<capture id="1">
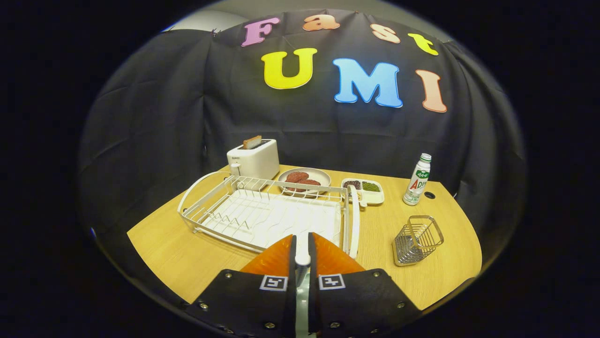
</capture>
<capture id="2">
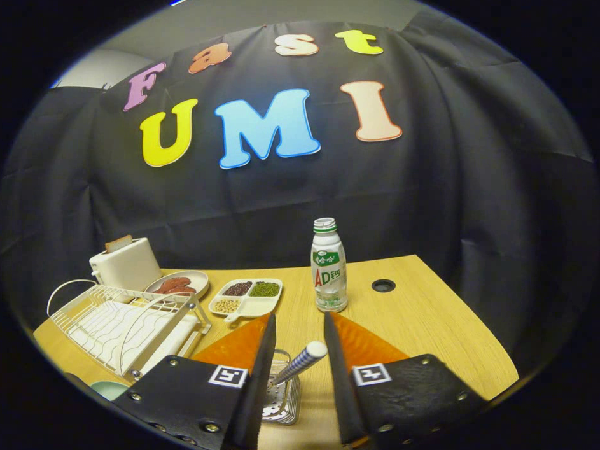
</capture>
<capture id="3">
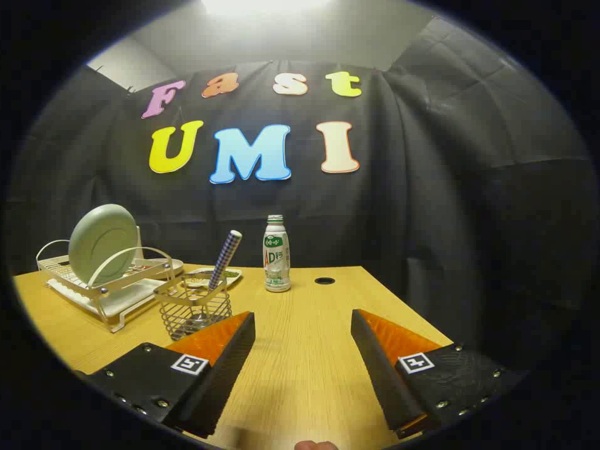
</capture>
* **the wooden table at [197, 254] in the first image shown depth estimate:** 251 mm
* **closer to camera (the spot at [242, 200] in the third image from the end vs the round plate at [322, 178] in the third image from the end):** The spot at [242, 200] in the third image from the end
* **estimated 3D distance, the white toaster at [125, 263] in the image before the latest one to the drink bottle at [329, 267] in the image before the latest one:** 557 mm
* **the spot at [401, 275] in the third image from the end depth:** 203 mm
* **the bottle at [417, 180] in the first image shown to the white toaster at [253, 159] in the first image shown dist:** 549 mm
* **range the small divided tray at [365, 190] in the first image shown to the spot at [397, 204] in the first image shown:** 133 mm
